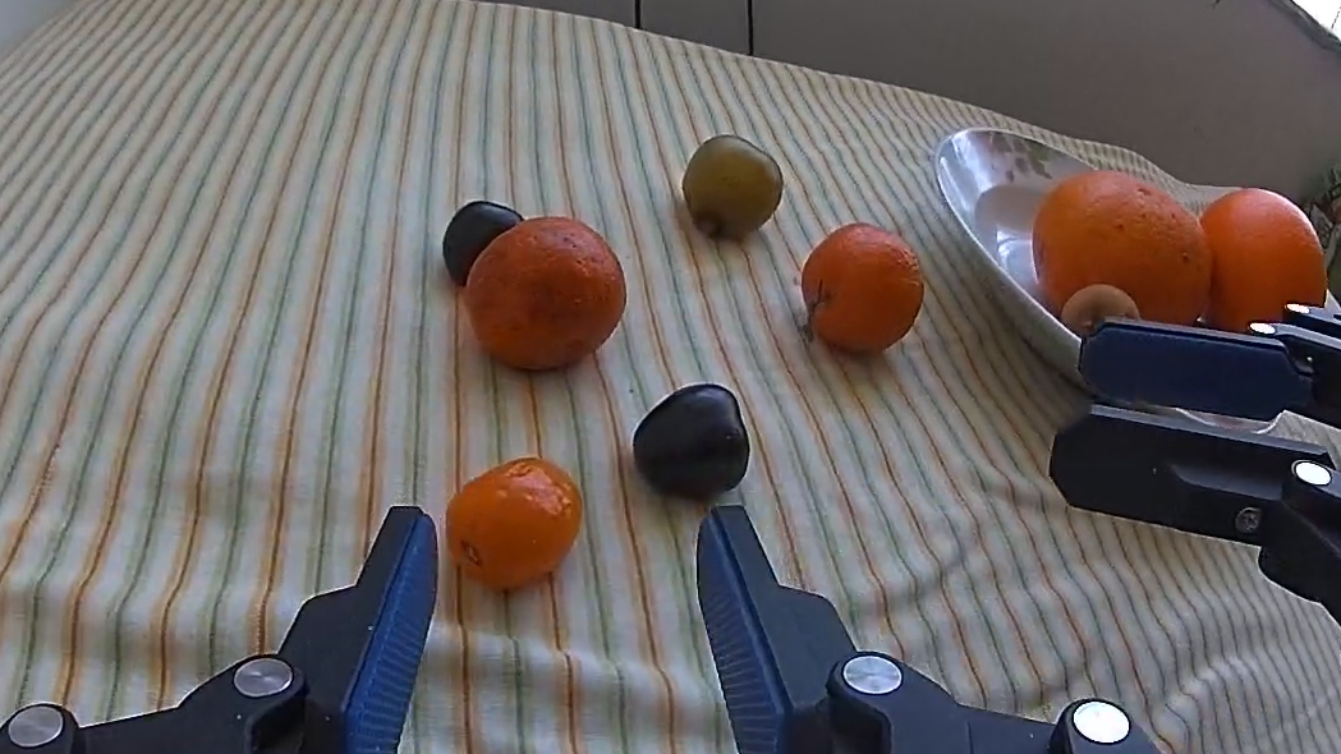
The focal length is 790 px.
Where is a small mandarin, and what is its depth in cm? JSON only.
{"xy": [514, 520], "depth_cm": 14.0}
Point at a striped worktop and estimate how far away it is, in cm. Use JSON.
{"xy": [137, 269], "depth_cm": 19.1}
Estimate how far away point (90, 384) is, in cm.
15.9
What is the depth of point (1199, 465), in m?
0.095
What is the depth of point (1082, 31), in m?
0.524
